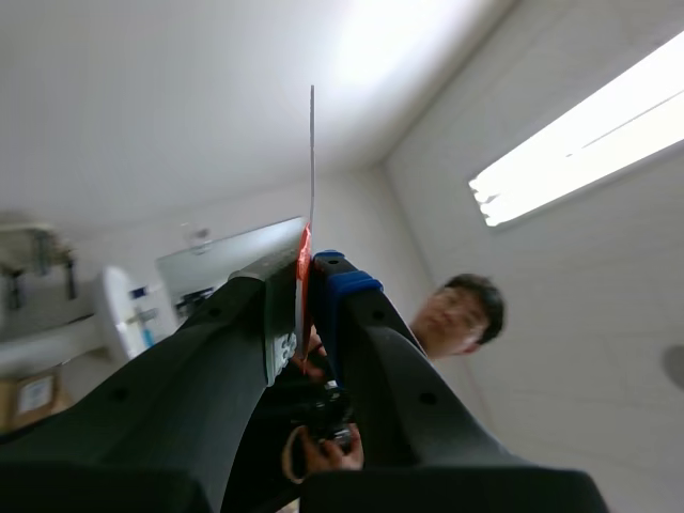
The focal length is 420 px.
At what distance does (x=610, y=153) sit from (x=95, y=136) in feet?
5.768

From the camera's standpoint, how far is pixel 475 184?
6.619ft

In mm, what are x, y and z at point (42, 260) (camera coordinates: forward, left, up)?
(1892, 1404, -28)

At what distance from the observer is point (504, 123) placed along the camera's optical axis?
173.8cm

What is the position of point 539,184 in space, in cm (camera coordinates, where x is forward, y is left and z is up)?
(169.3, -77.4, 28.4)

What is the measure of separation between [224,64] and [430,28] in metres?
0.738

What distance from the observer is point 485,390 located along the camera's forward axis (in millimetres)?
2543

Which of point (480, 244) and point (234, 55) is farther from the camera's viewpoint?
point (480, 244)

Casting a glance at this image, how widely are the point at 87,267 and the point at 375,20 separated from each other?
186.3cm

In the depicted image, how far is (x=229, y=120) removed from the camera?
5.337ft

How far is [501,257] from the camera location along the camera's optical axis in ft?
6.673

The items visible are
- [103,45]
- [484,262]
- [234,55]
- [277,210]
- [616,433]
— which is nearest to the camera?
[103,45]

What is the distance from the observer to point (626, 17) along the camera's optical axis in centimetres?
121.1

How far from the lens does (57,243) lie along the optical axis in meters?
1.849

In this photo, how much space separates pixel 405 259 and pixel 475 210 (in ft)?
2.268

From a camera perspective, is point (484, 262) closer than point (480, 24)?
No

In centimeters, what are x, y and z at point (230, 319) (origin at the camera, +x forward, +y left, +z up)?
(8.3, 2.4, -1.3)

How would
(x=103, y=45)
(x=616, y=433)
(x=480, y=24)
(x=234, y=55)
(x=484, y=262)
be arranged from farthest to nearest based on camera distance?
(x=484, y=262), (x=616, y=433), (x=480, y=24), (x=234, y=55), (x=103, y=45)

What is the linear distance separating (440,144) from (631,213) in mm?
977

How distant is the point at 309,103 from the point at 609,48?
1061 millimetres

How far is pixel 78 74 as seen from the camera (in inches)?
45.05

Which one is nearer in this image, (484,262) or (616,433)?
(616,433)

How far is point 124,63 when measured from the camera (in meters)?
1.168
